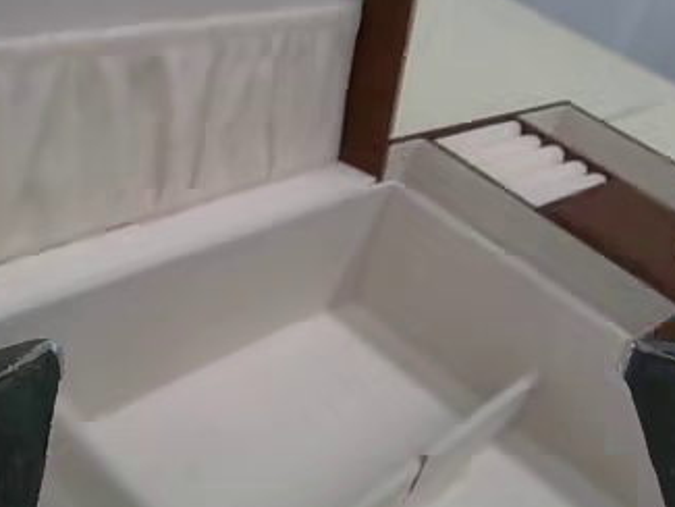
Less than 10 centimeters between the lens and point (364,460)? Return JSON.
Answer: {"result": false}
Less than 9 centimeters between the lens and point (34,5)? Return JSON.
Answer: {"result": false}
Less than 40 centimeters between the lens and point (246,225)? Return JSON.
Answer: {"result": true}
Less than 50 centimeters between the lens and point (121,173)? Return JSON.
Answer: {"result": true}
